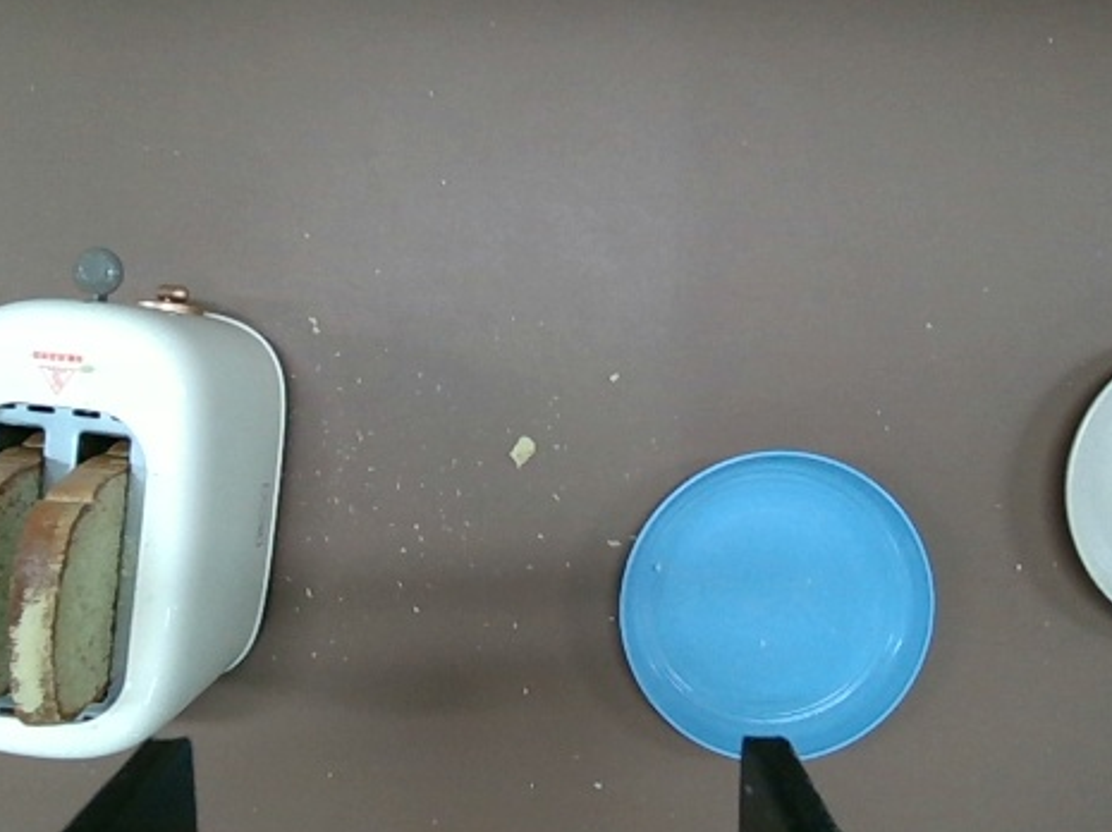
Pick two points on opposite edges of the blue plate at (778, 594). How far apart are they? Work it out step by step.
Physical span ≈ 19.6 cm
Opposite edges: (622, 604), (933, 604)
Apparent span = 933 - 622 = 311 px
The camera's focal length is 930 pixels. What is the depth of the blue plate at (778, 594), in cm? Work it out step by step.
Depth = focal length · physical span / apparent span = 930 · 19.6 / 311 = 58.6 cm
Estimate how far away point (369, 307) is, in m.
0.596
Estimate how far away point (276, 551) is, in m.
0.603
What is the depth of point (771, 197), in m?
0.594
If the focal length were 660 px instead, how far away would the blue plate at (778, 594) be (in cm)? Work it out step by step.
Depth = focal length · physical span / apparent span = 660 · 19.6 / 311 = 41.6 cm
